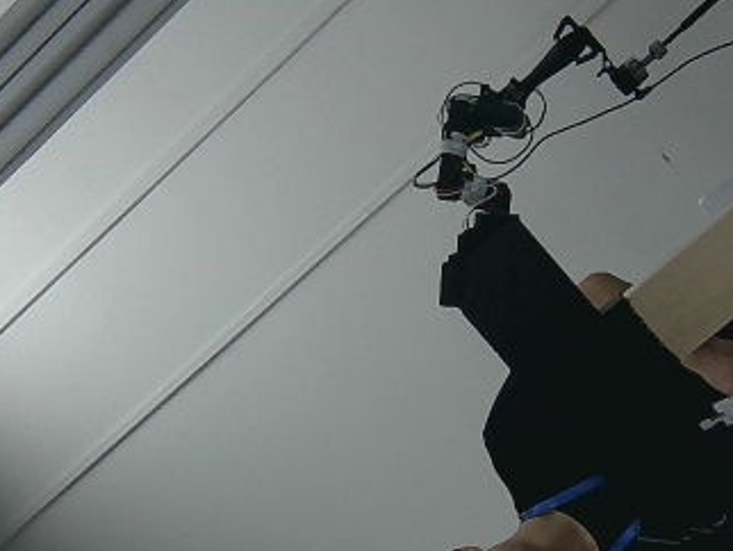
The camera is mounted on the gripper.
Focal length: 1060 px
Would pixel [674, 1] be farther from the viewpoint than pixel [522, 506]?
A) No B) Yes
B) Yes
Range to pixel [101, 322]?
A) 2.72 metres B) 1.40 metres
A) 2.72 metres
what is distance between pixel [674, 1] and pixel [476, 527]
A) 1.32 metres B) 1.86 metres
A) 1.32 metres
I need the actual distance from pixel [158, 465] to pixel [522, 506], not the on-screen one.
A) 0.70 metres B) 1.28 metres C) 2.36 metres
B) 1.28 metres
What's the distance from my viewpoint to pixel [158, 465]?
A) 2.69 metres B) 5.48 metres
A) 2.69 metres
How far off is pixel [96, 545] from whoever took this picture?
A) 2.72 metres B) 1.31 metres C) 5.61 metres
A) 2.72 metres
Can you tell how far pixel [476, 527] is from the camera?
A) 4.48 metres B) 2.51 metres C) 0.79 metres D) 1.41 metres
B) 2.51 metres
